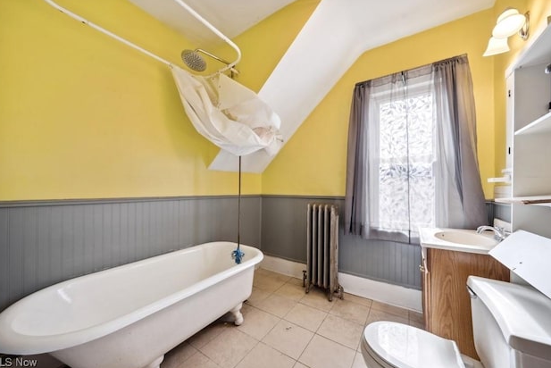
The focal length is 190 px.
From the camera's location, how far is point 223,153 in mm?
2096

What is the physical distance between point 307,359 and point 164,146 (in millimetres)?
1994

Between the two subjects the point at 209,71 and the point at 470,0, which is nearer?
the point at 470,0

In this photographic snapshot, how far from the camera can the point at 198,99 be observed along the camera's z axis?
5.33ft

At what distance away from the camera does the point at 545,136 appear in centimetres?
91

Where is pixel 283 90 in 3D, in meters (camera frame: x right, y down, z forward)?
(0.08, -0.96, 1.99)

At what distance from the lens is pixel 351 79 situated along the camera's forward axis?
209 cm

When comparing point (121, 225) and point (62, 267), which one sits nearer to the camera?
point (62, 267)

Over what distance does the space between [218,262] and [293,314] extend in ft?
2.78

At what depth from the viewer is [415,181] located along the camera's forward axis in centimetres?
174

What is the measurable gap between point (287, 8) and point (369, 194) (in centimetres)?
185

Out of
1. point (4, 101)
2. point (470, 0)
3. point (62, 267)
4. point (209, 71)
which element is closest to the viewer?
point (4, 101)

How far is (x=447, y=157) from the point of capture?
1.57 metres

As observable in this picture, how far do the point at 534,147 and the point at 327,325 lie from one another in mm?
1682

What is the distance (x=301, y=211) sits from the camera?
244 centimetres

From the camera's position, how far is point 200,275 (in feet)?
6.02

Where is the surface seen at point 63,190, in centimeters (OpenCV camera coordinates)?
(-138, 4, 125)

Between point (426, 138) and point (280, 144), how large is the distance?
4.40ft

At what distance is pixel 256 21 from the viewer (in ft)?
6.16

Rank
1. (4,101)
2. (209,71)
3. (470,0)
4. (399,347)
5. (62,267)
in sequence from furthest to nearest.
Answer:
(209,71), (470,0), (62,267), (4,101), (399,347)

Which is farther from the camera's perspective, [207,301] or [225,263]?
[225,263]

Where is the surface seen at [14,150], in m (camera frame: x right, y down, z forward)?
(-1.47, -0.19, 1.08)

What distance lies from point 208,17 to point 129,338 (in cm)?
244
